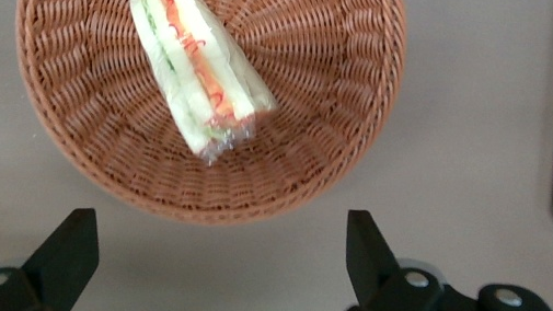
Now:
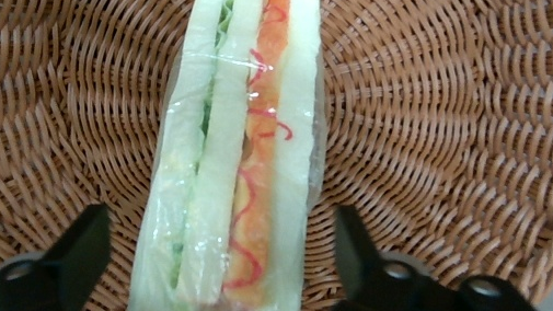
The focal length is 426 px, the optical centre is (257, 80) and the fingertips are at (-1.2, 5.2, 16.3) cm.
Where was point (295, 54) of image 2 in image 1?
[185, 11]
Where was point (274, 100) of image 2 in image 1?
[189, 35]
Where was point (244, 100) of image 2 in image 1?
[180, 46]
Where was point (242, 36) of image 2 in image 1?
[162, 22]
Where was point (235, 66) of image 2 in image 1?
[167, 36]
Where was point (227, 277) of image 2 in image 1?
[213, 106]
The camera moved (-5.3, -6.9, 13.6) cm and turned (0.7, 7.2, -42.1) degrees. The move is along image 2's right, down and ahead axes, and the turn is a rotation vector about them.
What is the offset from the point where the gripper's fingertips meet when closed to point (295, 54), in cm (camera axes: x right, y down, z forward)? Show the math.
In image 1: (185, 11)
Lens distortion: small
Without the rotation = (185, 11) rotated by (-0.7, -7.2, 42.1) degrees = (199, -35)
Parallax in x = 199 - 295 = -96 px
Pixels from centre = 199 - 257 = -58 px
Depth = (focal length × move right - pixels from centre × move ahead) / parallax = (426 × (-5.3) - (-58) × 13.6) / (-96) = (-2257.8 - (-788.8)) / (-96) = -1469 / (-96) = 15.3 cm
Right of the camera = (x - centre x) × depth / focal length = (295 - 257) × 15.3 / 426 = 1.4 cm
Down from the camera = (y - centre y) × depth / focal length = (54 - 80) × 15.3 / 426 = -0.9 cm
Offset = (right, down, depth) - fingertips = (1.4, -0.9, 15.3) - (-1.2, 5.2, 16.3) = (2.6, -6.1, -1.0) cm
Between the fingers? no
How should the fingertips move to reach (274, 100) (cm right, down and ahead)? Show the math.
In image 1: (189, 35)
Lens distortion: small
Without the rotation = (189, 35) rotated by (-0.7, -7.2, 42.1) degrees = (185, -15)
Parallax in y = -15 - 100 = -115 px
Pixels from centre = -15 - 80 = -95 px
Depth = (focal length × move down - pixels from centre × move ahead) / parallax = (426 × (-6.9) - (-95) × 13.6) / (-115) = (-2939.4 - (-1292)) / (-115) = -1647.4 / (-115) = 14.3 cm
Right of the camera = (x - centre x) × depth / focal length = (274 - 257) × 14.3 / 426 = 0.6 cm
Down from the camera = (y - centre y) × depth / focal length = (100 - 80) × 14.3 / 426 = 0.7 cm
Offset = (right, down, depth) - fingertips = (0.6, 0.7, 14.3) - (-1.2, 5.2, 16.3) = (1.8, -4.5, -2.0) cm
Between the fingers? no
